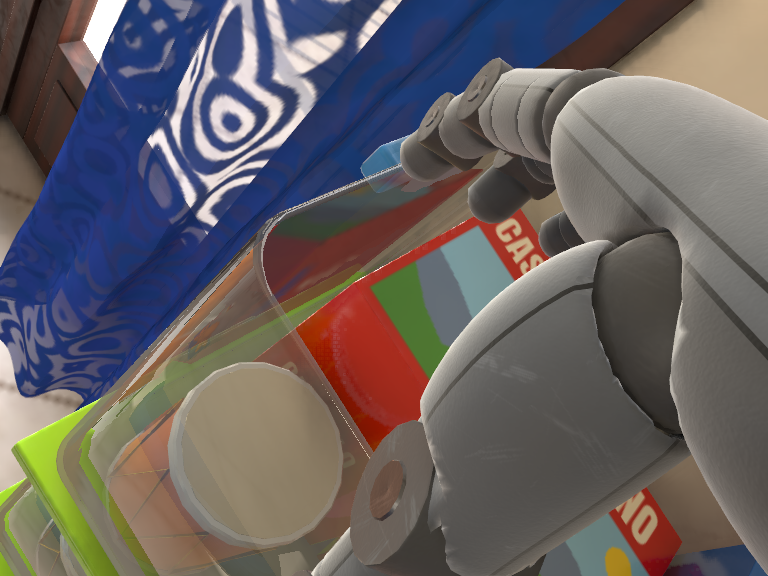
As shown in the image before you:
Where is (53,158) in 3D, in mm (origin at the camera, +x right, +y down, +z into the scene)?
(-560, -220, 1247)

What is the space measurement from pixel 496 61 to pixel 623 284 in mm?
104

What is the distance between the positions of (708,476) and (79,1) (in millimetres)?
1169

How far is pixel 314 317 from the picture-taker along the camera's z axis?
0.519 meters

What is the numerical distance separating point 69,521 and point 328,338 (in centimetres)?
24.3

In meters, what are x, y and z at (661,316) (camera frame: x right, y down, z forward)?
(0.031, 0.003, 0.081)

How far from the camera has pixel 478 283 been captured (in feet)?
1.789

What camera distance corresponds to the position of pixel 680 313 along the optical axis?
0.256ft

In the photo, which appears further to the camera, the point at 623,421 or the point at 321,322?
the point at 321,322

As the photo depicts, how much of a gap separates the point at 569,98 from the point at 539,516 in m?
0.074

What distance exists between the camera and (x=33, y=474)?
1.810 ft

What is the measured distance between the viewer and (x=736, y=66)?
0.529 m

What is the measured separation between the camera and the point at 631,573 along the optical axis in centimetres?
58.3

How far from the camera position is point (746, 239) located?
0.074m

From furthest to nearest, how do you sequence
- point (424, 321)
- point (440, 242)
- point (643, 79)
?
point (440, 242)
point (424, 321)
point (643, 79)

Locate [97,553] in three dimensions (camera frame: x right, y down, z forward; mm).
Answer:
(-215, 199, 552)

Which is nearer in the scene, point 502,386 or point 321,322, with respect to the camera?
point 502,386

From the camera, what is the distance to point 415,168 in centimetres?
21.1

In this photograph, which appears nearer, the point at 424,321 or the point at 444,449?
the point at 444,449

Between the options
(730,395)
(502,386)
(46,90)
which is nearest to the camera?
(730,395)

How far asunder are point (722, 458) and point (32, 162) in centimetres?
143.0

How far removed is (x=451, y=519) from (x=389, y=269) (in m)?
0.403

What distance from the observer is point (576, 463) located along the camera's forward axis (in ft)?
0.288
